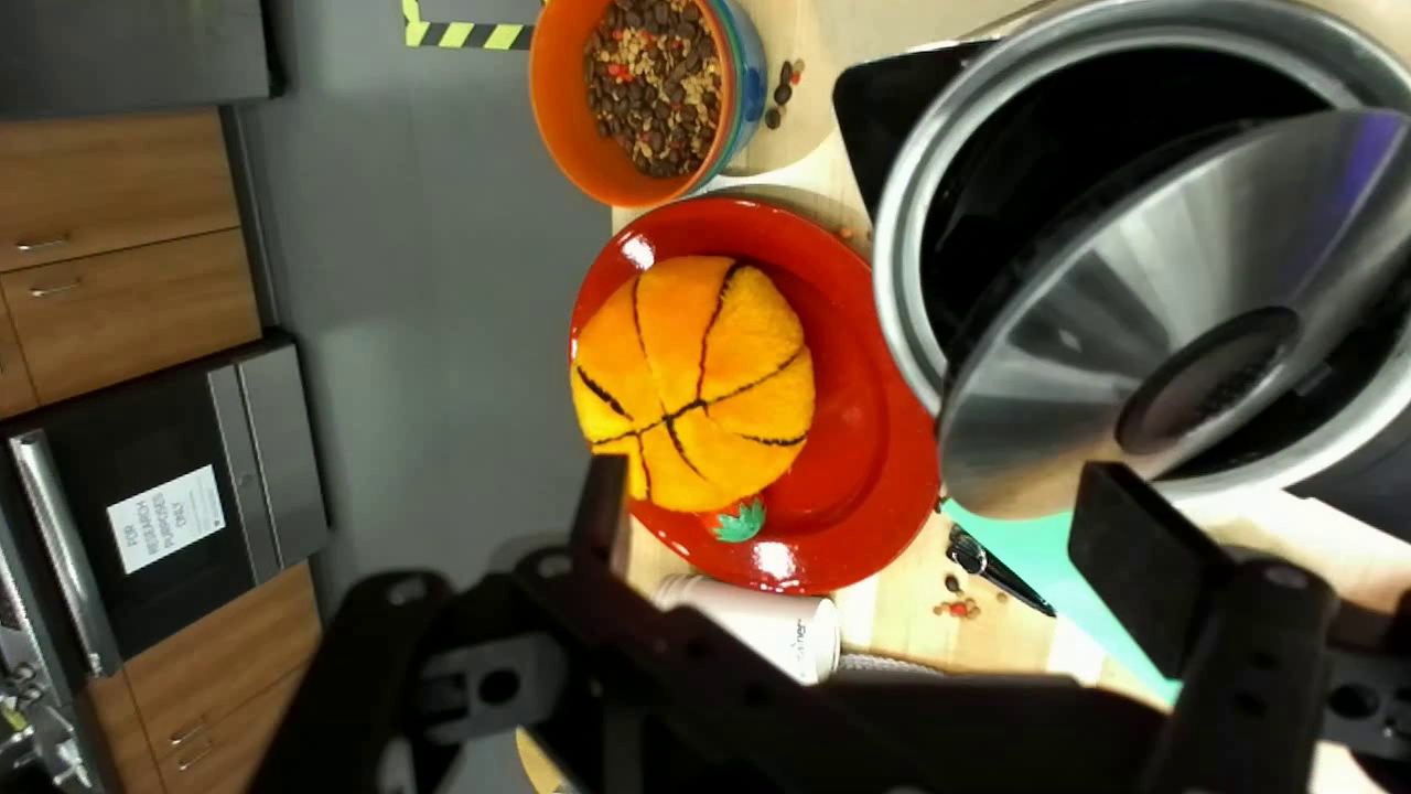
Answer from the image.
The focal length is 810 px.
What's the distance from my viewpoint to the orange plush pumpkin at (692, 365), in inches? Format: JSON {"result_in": 16.3}
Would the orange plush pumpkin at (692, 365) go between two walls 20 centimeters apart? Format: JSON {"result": true}
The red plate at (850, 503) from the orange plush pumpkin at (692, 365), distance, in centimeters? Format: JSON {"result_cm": 15.1}
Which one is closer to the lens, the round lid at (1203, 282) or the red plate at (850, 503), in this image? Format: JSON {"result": "round lid"}
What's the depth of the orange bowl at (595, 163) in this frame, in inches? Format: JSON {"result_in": 17.9}
